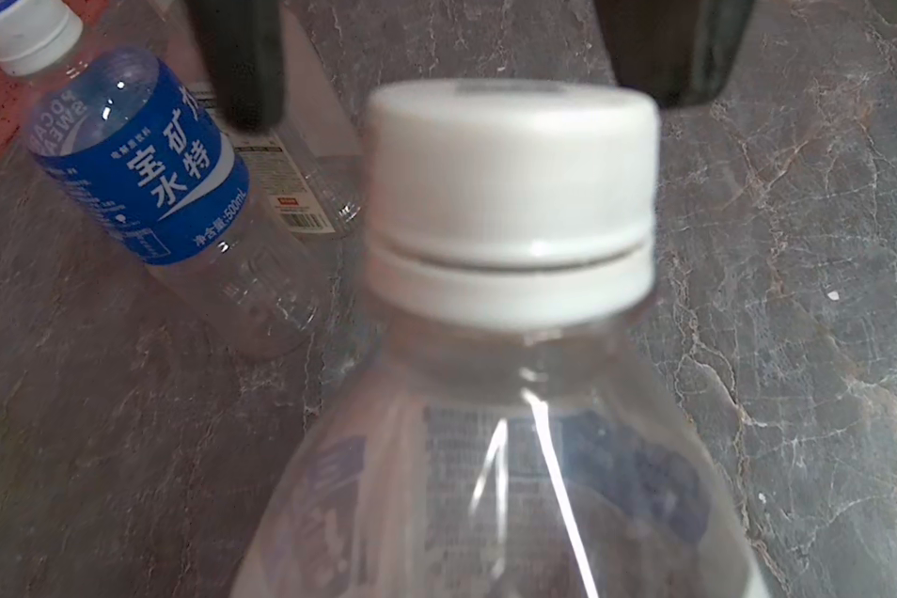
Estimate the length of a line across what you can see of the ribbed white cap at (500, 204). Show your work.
Real span: about 2.6 cm
Edges: (368, 200), (652, 210)
Span in the image = sqrt((652 - 368)^2 + (210 - 200)^2) = 284 px
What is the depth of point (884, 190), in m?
0.340
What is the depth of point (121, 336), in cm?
40.2
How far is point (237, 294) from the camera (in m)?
0.326
